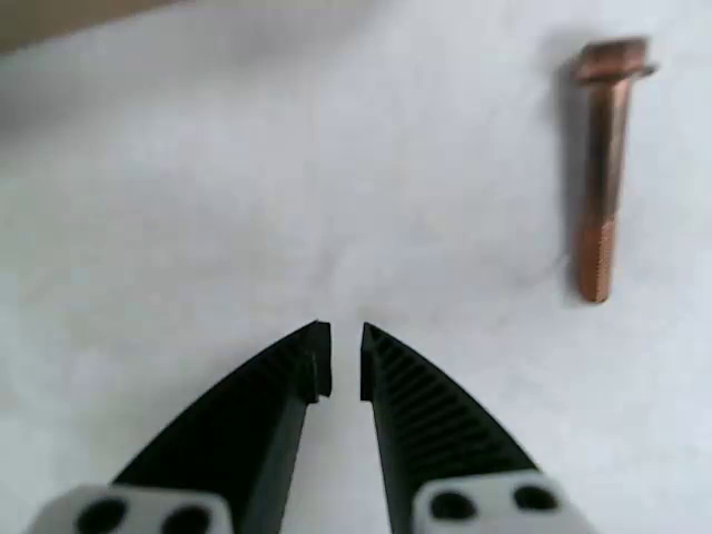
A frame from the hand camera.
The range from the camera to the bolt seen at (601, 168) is 15 cm.
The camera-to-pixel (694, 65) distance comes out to 15 cm.
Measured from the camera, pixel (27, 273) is 16 cm away.
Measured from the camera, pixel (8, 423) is 18 cm away.
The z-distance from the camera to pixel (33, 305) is 17 cm.
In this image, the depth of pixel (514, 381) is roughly 18 cm.
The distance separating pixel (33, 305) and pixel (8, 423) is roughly 5 cm.
